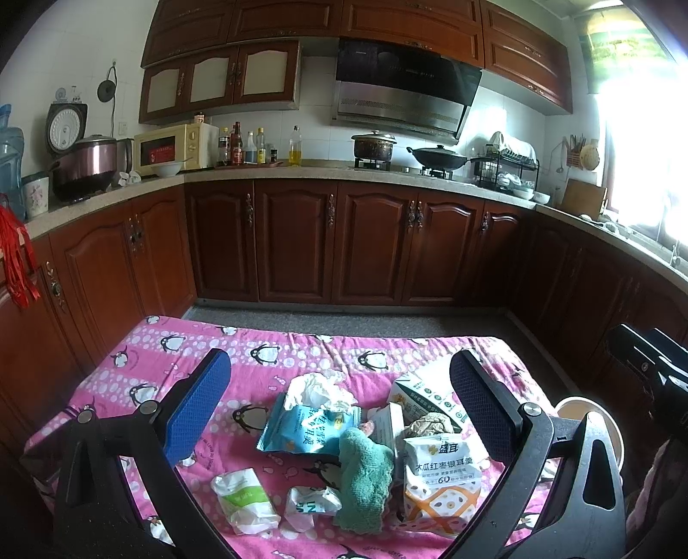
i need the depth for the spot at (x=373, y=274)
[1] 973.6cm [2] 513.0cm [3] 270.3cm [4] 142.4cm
4
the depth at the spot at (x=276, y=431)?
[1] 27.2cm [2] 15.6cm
1
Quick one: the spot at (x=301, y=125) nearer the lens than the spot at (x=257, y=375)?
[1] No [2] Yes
1
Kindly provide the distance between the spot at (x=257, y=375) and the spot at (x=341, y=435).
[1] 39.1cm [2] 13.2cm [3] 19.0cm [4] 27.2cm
3
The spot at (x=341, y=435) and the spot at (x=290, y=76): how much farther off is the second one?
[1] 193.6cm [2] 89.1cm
2
